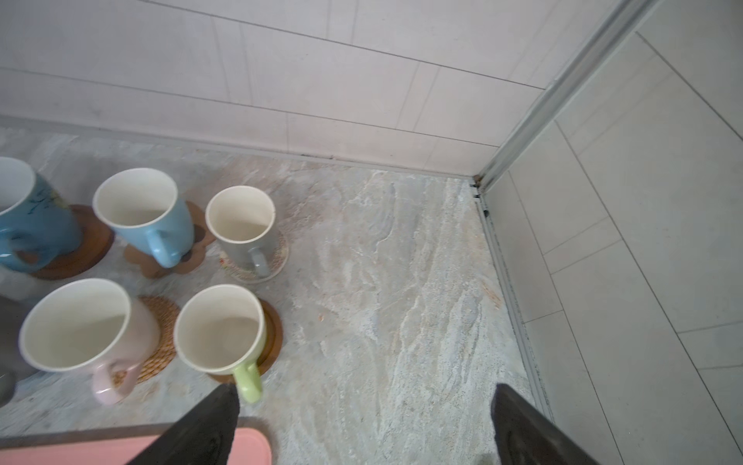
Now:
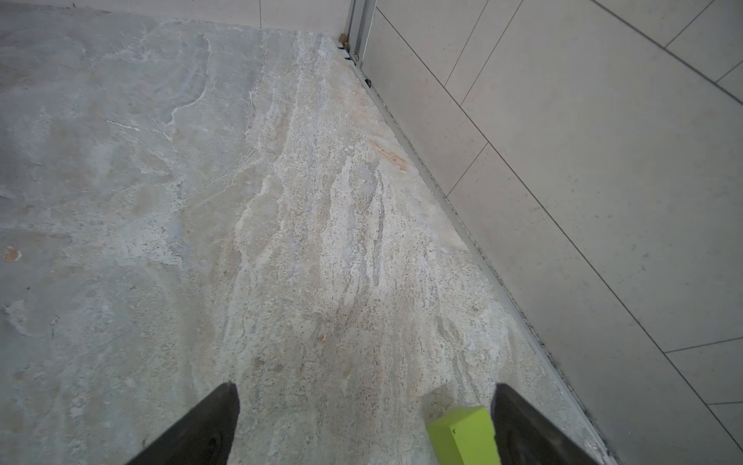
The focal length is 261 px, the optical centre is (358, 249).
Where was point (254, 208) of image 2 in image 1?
[410, 316]
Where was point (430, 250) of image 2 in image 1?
[501, 370]
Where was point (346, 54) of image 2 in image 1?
[476, 191]
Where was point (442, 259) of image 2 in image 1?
[507, 379]
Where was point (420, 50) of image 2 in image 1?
[532, 221]
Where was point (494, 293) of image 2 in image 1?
hidden
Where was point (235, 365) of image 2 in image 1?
[395, 401]
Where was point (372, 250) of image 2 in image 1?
[466, 360]
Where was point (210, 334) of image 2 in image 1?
[386, 382]
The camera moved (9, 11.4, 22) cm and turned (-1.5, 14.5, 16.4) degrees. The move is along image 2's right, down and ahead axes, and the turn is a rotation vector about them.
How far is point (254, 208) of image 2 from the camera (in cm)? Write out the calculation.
Match in image 1: (410, 316)
Lens distortion: small
With the camera's turn undone = (410, 316) rotated by (1.5, -14.5, -16.4) degrees = (359, 300)
Parallax in x = 359 - 254 = 105 px
Pixels from centre = 359 - 358 = 1 px
Depth = (focal length * move right - pixels from centre * move ahead) / parallax = (261 * 9 - 1 * 22) / 105 = (2349 - 22) / 105 = 2327 / 105 = 22.2 cm
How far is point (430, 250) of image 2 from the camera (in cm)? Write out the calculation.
Match in image 1: (501, 370)
Lens distortion: small, but non-square pixels can throw off triangulation
Depth ~ 25.6 cm
